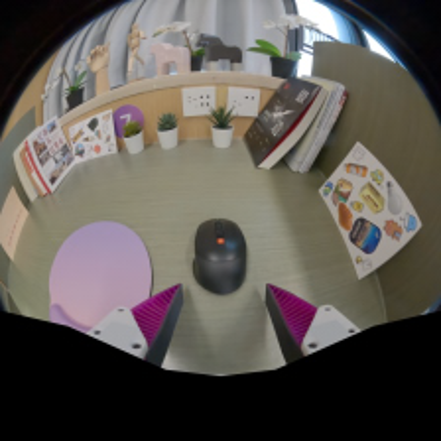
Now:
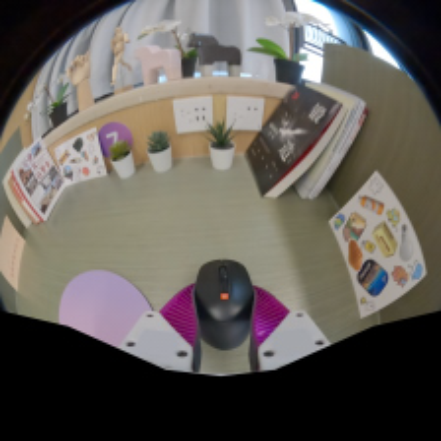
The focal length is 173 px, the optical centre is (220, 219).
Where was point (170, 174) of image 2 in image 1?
[175, 151]
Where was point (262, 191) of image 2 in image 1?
[256, 163]
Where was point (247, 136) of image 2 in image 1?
[245, 122]
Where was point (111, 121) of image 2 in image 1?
[126, 103]
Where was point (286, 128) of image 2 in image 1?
[278, 112]
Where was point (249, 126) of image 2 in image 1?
[246, 113]
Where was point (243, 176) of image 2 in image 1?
[240, 153]
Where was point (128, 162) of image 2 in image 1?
[139, 140]
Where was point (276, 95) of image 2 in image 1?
[271, 87]
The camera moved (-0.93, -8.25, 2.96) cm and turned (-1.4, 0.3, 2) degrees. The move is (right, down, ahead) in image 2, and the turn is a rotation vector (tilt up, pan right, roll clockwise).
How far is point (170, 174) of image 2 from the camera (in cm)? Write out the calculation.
In image 1: (175, 151)
Lens distortion: too large to triangulate
Depth by eye ≈ 39.2 cm
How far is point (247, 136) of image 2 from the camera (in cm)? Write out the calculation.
In image 1: (245, 122)
Lens distortion: too large to triangulate
Depth by eye ≈ 40.5 cm
